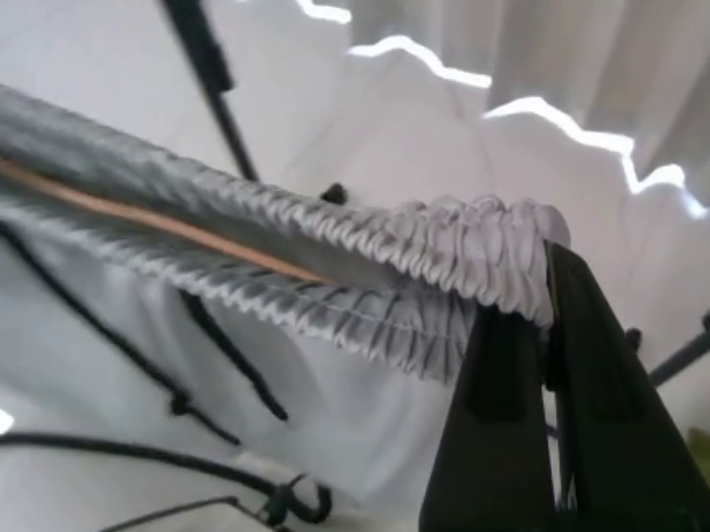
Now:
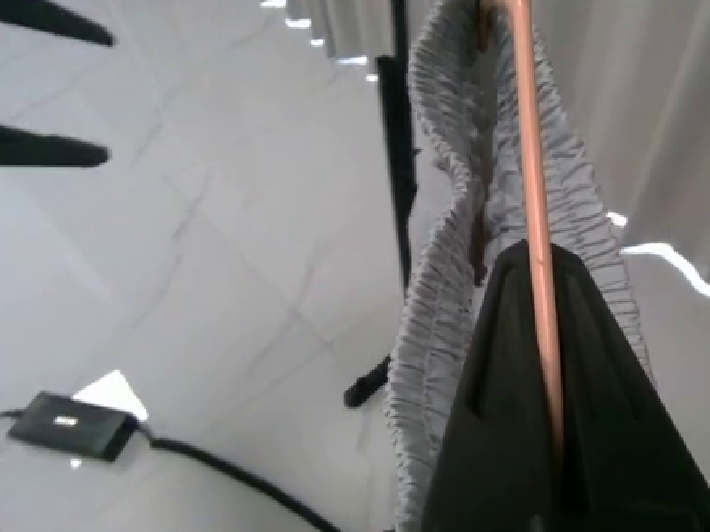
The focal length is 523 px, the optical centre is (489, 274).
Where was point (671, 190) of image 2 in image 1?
[532, 30]
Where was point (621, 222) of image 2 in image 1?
[487, 82]
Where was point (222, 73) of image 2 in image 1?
out of view
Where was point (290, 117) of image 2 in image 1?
[53, 18]
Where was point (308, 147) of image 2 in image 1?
[90, 54]
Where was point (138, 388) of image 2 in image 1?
out of view
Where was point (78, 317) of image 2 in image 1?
out of view
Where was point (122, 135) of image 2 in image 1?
out of view
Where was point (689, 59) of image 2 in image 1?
out of view
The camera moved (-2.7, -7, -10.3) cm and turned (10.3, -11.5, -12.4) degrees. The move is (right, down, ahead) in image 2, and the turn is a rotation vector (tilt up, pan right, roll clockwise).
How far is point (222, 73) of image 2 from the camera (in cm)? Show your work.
In image 1: out of view, so can't triangulate
Estimated depth ≈ 184.9 cm
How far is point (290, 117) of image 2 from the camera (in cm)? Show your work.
In image 1: (53, 18)
Lens distortion: too large to triangulate
Estimated depth ≈ 173.6 cm
